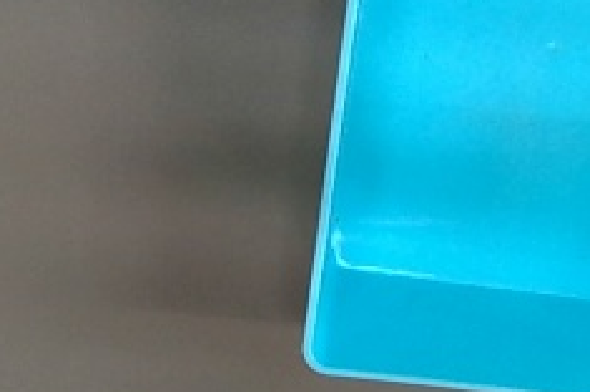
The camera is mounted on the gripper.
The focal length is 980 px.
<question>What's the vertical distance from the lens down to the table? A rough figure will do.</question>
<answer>roughly 533 mm</answer>
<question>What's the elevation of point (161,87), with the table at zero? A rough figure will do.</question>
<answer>roughly 0 mm</answer>
